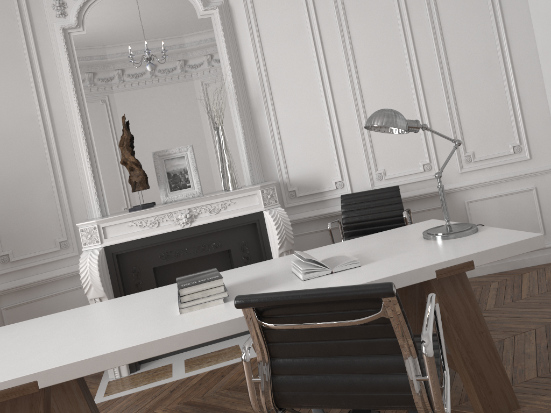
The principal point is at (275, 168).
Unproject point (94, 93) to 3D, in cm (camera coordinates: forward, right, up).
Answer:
(381, -145, 59)

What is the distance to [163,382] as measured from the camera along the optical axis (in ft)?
10.4

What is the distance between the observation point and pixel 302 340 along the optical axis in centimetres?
143

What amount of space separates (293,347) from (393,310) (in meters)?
0.36

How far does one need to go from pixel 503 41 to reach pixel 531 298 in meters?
2.08

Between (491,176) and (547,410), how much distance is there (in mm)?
2289

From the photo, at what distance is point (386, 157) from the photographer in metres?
4.07

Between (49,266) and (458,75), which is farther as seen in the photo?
(458,75)

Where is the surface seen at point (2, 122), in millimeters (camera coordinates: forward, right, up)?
(3592, -2062, 344)

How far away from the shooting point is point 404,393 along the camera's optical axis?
1.33 metres

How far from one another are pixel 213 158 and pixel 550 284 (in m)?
2.76

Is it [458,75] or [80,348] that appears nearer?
[80,348]

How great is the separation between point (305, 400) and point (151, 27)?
330cm

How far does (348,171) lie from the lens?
409 centimetres

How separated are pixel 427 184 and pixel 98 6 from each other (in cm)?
309

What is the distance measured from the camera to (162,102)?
3.93 meters

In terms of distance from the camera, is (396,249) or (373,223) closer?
(396,249)

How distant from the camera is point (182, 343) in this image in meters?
1.74

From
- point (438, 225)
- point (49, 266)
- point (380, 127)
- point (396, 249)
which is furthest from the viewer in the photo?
point (49, 266)

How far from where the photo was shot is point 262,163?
4.13 metres

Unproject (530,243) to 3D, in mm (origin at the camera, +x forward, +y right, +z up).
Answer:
(2056, 1104, -329)

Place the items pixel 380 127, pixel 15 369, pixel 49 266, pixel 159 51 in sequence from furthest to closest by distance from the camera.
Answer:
1. pixel 159 51
2. pixel 49 266
3. pixel 380 127
4. pixel 15 369

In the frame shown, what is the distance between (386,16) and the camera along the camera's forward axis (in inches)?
159
